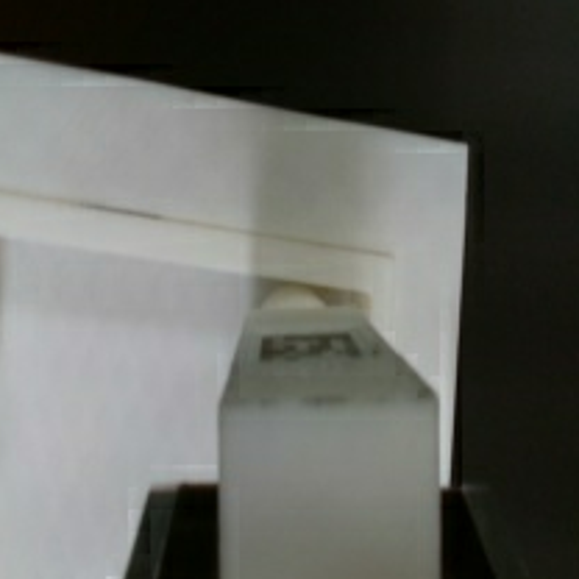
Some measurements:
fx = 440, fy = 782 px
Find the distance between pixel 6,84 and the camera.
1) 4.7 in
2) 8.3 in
1)
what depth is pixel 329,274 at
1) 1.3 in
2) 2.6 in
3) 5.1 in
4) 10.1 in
3)
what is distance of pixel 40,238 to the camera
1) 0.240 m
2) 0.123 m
2)
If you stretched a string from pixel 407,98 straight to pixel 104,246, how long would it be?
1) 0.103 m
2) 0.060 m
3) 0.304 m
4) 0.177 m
1)
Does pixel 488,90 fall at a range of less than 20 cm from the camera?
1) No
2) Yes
2)
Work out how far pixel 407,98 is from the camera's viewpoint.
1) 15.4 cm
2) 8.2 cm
1)
